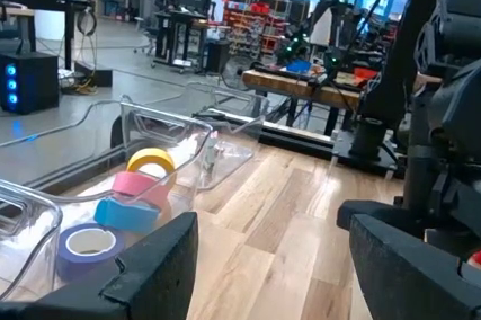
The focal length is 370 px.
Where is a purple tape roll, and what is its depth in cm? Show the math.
Location: (91, 243)
Endpoints: (57, 261), (116, 231)
Apparent size = √((116 - 57)² + (261 - 231)²) = 66 px
Actual size ≈ 5.7 cm
Depth = focal length × actual size / apparent size = 370 × 5.7 / 66 = 32.0 cm
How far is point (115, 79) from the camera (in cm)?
469.3
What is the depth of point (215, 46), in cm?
466.5
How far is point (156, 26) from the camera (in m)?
5.035
